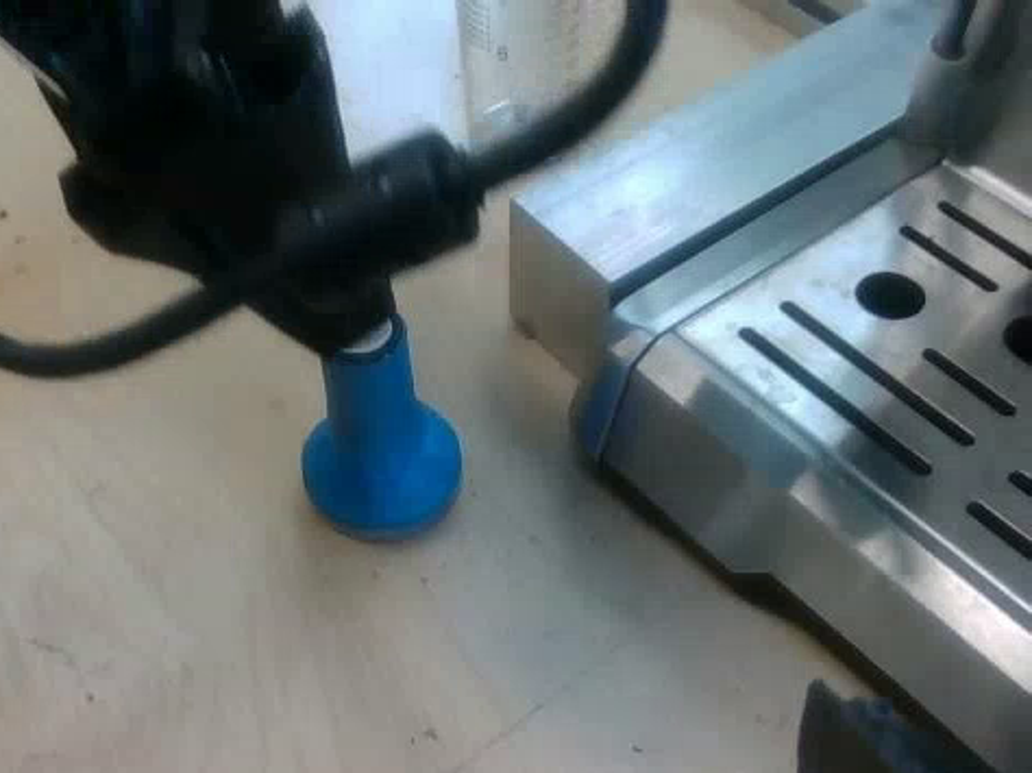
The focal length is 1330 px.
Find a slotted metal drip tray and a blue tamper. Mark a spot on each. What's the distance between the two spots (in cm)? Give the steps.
Slotted metal drip tray: pixel (830, 425), depth ≈ 35.3 cm
Blue tamper: pixel (382, 462), depth ≈ 40.1 cm
Offset across the image ≈ 11.7 cm
Depth offset = 40.1 - 35.3 = 4.8 cm
Straight-line distance = sqrt(offset across the image^2 + depth offset^2) = sqrt(11.7^2 + 4.8^2) = 12.6 cm
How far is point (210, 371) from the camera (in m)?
0.469
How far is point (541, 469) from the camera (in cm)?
42.7
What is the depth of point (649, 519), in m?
0.411
